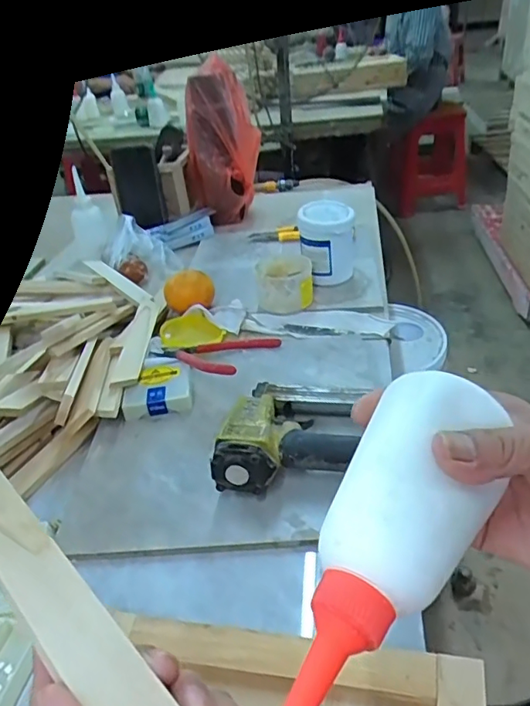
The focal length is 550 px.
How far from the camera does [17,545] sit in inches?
9.67

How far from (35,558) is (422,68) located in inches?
93.70

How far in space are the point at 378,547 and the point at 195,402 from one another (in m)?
0.422

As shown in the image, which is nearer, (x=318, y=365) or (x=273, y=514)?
(x=273, y=514)

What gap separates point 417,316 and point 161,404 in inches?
32.91

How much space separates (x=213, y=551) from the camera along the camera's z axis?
0.444 metres

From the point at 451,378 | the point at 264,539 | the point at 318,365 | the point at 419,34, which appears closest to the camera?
the point at 451,378

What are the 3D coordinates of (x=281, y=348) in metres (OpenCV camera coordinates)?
(0.020, -0.005, 0.666)

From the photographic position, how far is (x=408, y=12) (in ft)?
7.800

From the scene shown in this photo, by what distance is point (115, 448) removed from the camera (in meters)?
0.551

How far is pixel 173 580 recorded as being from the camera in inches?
17.01

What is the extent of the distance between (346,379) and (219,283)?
0.357 meters

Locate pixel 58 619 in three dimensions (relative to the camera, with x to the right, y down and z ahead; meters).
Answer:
(-0.081, 0.105, 0.214)

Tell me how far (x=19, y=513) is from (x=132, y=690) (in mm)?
108

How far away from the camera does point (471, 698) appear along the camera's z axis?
1.055 ft

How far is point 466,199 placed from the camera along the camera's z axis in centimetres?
258.4

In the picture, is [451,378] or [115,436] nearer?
[451,378]

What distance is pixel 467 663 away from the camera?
13.32 inches

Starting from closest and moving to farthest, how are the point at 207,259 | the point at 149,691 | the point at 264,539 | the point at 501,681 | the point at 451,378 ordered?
1. the point at 149,691
2. the point at 451,378
3. the point at 264,539
4. the point at 501,681
5. the point at 207,259

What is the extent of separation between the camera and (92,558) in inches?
17.72

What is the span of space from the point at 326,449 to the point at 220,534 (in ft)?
0.374

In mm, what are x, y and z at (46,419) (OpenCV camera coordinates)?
(-233, 70, 581)
